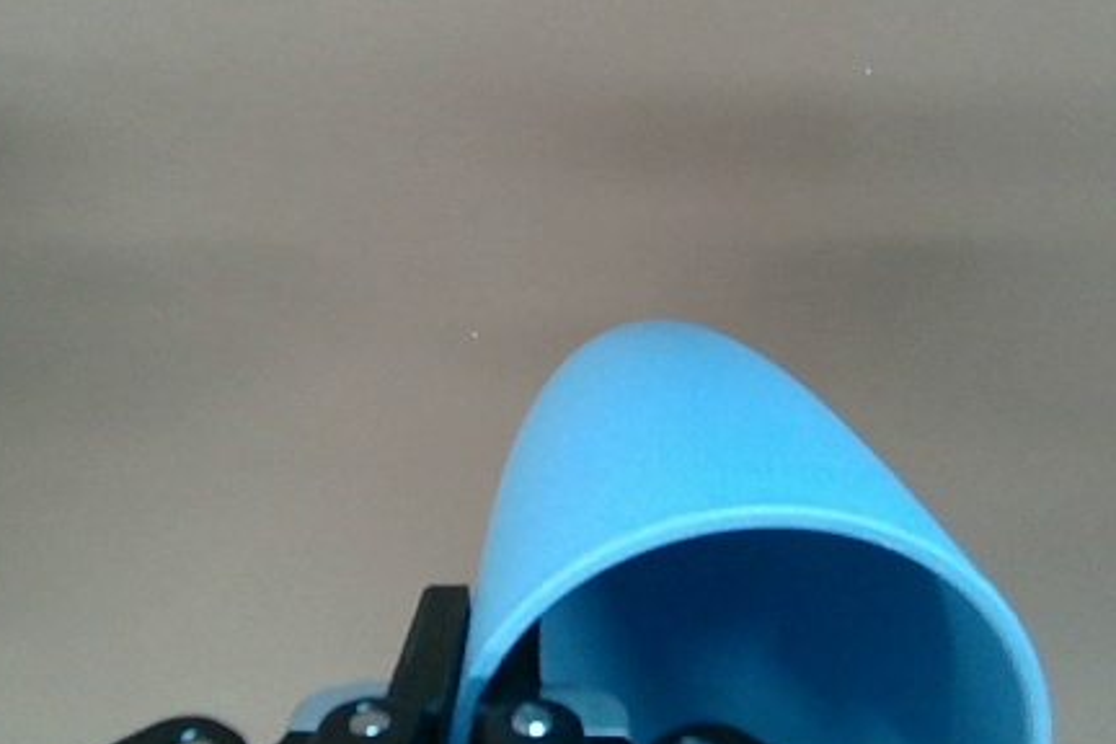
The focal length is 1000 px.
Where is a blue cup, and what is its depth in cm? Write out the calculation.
Location: (701, 489)
Edges: (479, 579), (1010, 610)
Apparent span = sqrt((1010 - 479)**2 + (610 - 579)**2) = 532 px
Actual span ~ 7.0 cm
Depth = focal length * actual span / apparent span = 1000 * 7.0 / 532 = 13.2 cm
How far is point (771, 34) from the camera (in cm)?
40.5
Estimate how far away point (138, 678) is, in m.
0.517
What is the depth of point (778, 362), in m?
0.456
